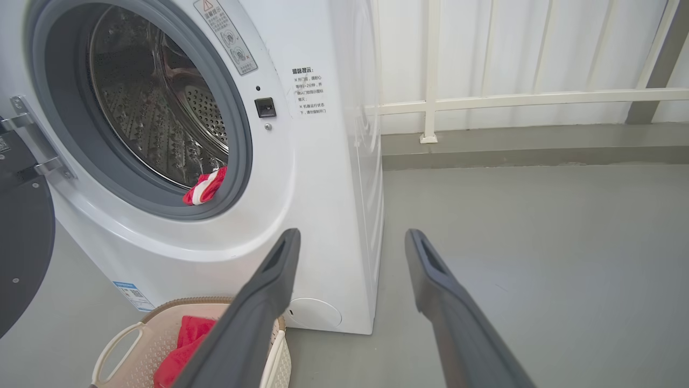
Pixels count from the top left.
Prompt: Give me the range from the camera to the spot at pixel (346, 116). Tell me briefly.
Response: It's 0.277 meters away.

Prompt: which one is more distant the spot at pixel (614, 34) or the spot at pixel (575, 313)
Tell me briefly.
Response: The spot at pixel (614, 34) sits farther back.

Prompt: What's the depth to the spot at pixel (212, 83)? Tell me briefly.
Response: Roughly 0.288 meters from the viewpoint.

Prompt: Say whether the spot at pixel (182, 67) is located less than 0.3 meters from the camera that shot this.
Response: No.

Prompt: The spot at pixel (503, 288) — depth? Tell me briefly.
Response: Around 0.561 meters.

Prompt: If I'm looking through this camera, how far away is the spot at pixel (399, 346)? Tell me briefly.
Response: Estimated at 0.485 meters.

